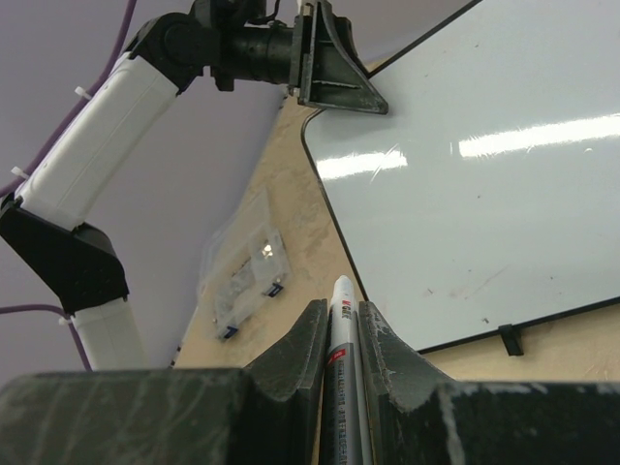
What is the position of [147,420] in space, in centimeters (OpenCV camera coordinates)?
(-1.2, 1.4, 3.3)

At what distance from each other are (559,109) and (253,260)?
53.7 cm

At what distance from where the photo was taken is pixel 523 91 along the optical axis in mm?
355

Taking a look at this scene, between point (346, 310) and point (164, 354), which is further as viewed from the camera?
point (164, 354)

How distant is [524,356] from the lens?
38.9cm

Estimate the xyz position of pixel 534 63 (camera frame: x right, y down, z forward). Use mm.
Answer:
(194, -147, 347)

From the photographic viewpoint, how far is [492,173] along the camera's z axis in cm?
38.1

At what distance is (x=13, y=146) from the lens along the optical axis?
2.405ft

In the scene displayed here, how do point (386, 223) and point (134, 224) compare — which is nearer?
point (386, 223)

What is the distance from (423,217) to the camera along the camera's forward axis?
429 millimetres

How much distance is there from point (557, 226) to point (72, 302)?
47.2 cm

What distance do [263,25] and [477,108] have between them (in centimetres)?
25.5

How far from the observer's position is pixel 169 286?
902 millimetres

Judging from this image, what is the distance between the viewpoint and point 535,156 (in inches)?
14.00

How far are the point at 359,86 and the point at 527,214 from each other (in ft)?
0.68

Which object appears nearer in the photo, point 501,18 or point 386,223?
point 501,18

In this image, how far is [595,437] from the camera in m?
0.03
